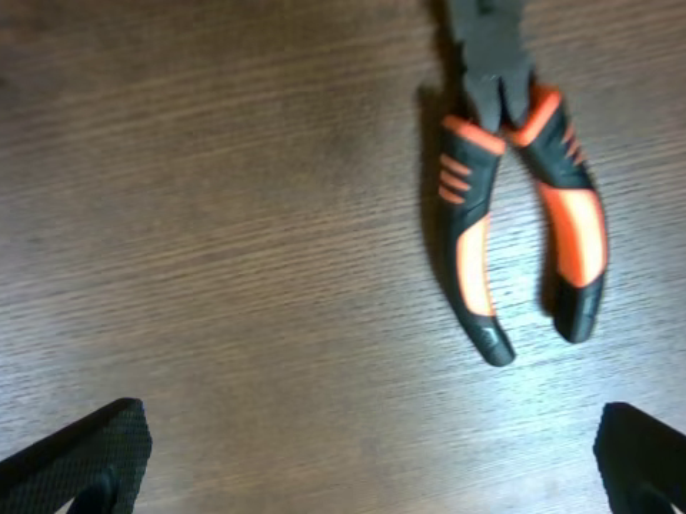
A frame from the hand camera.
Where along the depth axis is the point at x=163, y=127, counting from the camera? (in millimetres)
137mm
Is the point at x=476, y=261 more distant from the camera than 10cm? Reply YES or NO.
YES
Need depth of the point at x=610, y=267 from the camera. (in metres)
0.17m
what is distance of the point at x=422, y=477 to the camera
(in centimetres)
21cm
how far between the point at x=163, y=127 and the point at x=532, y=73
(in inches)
4in
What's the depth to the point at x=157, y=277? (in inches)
6in
